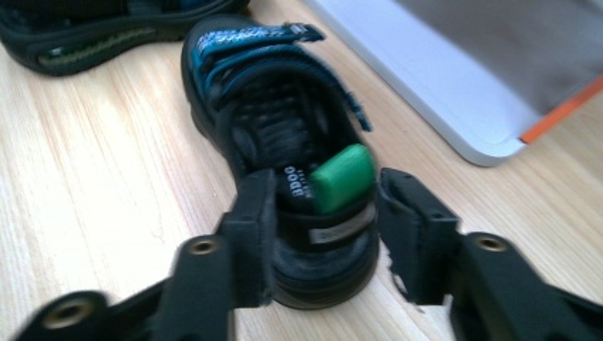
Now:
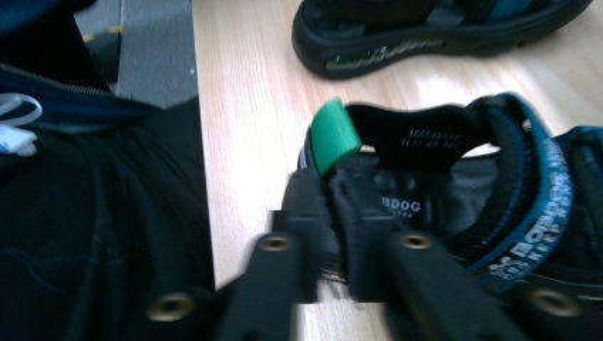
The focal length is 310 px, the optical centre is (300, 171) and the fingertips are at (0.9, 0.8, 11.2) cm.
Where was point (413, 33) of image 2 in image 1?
[118, 22]
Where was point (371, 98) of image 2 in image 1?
[100, 88]
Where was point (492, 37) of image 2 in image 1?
[193, 21]
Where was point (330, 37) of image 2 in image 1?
[33, 32]
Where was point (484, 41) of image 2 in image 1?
[188, 26]
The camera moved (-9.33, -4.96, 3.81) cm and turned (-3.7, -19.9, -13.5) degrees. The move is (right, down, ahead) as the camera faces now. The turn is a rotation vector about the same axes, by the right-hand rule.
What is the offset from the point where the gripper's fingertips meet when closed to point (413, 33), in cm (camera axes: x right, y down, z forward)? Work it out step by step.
Match in image 1: (118, 22)
Lens distortion: small
With the camera's turn undone = (118, 22) rotated by (3.7, 19.9, 13.5) degrees = (275, -9)
Parallax in x = 275 − 413 = -138 px
Pixels from centre = 275 − 300 = -25 px
Depth = (focal length × move right − pixels from centre × move ahead) / parallax = (310 × (-9.33) − (-25) × 3.81) / (-138) = (-2892.3 − (-95.25)) / (-138) = -2797.05 / (-138) = 20.3 cm
Right of the camera = (x − centre x) × depth / focal length = (413 − 300) × 20.3 / 310 = 7.4 cm
Down from the camera = (y − centre y) × depth / focal length = (33 − 171) × 20.3 / 310 = -9.0 cm
Offset = (right, down, depth) − fingertips = (7.4, -9.0, 20.3) − (0.9, 0.8, 11.2) = (6.5, -9.8, 9.1) cm
Between the fingers? no
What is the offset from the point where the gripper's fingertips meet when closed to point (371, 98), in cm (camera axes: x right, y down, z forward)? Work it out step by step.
Match in image 1: (100, 88)
Lens distortion: small
With the camera's turn undone = (100, 88) rotated by (3.7, 19.9, 13.5) degrees = (249, 50)
Parallax in x = 249 − 371 = -122 px
Pixels from centre = 249 − 300 = -51 px
Depth = (focal length × move right − pixels from centre × move ahead) / parallax = (310 × (-9.33) − (-51) × 3.81) / (-122) = (-2892.3 − (-194.31)) / (-122) = -2697.99 / (-122) = 22.1 cm
Right of the camera = (x − centre x) × depth / focal length = (371 − 300) × 22.1 / 310 = 5.1 cm
Down from the camera = (y − centre y) × depth / focal length = (98 − 171) × 22.1 / 310 = -5.2 cm
Offset = (right, down, depth) − fingertips = (5.1, -5.2, 22.1) − (0.9, 0.8, 11.2) = (4.2, -6.0, 10.9) cm
Between the fingers? no
